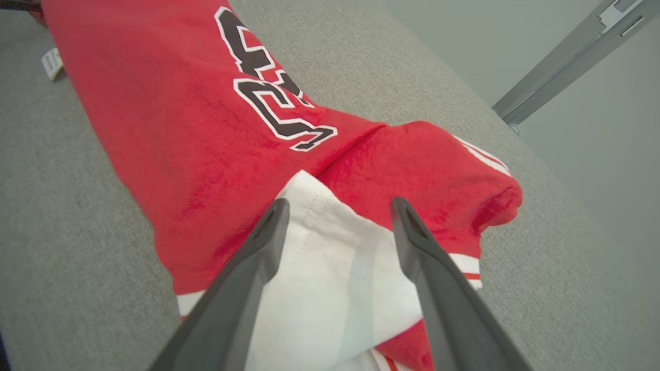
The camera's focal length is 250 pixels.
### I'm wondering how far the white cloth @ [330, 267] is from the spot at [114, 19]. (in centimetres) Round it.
18 centimetres

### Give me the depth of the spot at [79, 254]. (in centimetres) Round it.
14 centimetres

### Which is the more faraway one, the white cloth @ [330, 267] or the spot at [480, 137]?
The spot at [480, 137]

